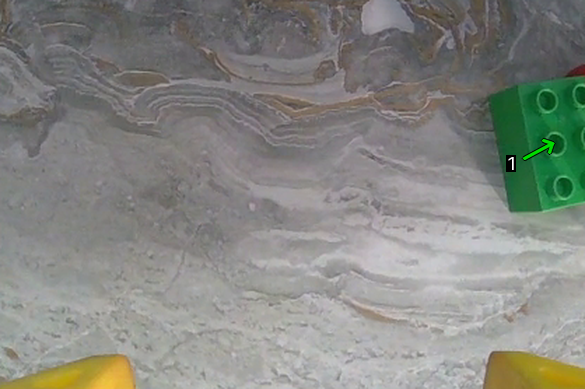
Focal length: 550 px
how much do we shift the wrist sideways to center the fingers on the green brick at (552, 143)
The side offset from the fingertips to the green brick at (552, 143) works out to 9.0 cm right.
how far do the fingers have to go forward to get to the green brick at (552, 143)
The fingertips would come level with the green brick at (552, 143) after a forward move of 12.0 cm.
